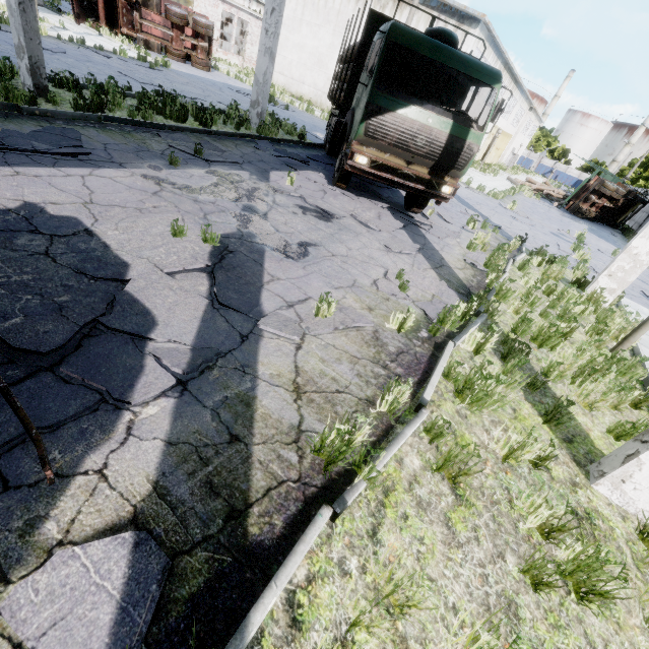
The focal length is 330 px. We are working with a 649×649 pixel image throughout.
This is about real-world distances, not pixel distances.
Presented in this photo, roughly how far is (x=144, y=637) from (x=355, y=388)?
7.68 ft

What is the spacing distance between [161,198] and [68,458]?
4.58m

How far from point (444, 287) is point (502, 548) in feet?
14.4

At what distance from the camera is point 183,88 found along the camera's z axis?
1454 cm

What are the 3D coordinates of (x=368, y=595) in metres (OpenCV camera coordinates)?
(0.27, 1.70, 2.04)

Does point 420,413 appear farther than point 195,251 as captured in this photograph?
No

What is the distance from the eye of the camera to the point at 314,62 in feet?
88.5

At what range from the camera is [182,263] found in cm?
403

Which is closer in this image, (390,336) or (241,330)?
(241,330)

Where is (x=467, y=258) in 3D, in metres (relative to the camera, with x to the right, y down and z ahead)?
(3.60, -1.66, 8.16)

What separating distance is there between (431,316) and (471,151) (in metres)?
5.07

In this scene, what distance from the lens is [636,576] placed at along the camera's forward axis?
2.73m

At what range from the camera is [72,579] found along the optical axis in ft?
5.42

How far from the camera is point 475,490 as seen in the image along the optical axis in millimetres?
2895

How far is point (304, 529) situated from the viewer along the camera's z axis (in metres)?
2.22

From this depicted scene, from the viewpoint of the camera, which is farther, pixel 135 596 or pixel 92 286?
pixel 92 286

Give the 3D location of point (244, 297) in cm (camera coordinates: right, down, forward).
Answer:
(-98, -34, 398)

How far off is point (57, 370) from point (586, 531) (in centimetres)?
471

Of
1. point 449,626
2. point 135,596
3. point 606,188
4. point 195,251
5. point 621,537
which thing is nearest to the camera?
point 135,596

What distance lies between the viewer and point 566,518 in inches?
117

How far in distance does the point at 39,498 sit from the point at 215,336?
1.79 meters

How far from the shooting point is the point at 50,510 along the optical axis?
6.17ft

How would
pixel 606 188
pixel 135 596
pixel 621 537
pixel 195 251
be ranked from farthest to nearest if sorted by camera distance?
pixel 606 188 → pixel 195 251 → pixel 621 537 → pixel 135 596
